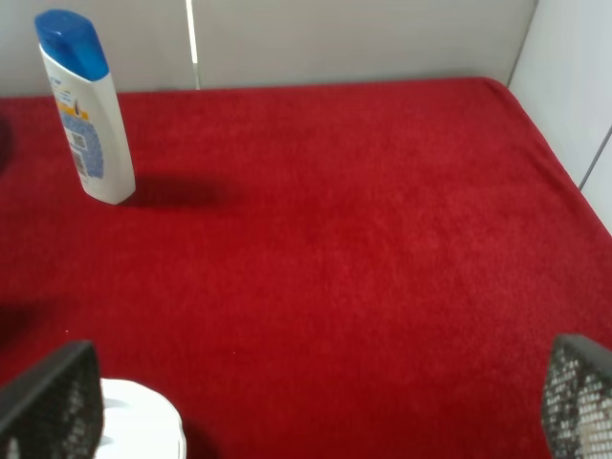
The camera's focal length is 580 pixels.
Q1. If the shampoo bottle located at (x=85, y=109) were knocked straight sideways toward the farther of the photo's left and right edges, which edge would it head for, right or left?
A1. right

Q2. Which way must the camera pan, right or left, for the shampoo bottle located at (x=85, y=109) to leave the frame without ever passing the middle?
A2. right

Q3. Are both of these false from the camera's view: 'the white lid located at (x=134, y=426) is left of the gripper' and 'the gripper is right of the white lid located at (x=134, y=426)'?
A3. no

